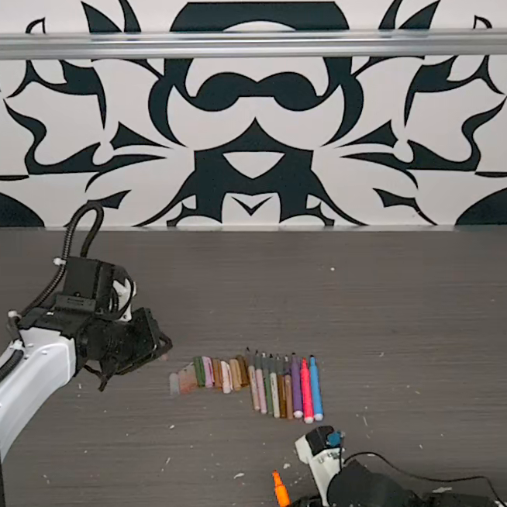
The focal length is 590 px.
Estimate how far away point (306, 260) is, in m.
1.226
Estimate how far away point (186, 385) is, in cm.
99.0
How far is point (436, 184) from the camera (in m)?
1.191
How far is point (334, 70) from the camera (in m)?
1.017
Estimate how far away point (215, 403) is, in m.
0.980
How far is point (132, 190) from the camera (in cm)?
120.3
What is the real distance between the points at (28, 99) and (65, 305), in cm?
50.1
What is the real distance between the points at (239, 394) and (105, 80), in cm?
59.0
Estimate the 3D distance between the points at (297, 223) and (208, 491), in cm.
62.1
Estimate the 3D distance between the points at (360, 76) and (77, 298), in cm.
64.0
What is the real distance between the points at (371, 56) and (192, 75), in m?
0.307
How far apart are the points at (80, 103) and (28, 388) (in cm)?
64.7
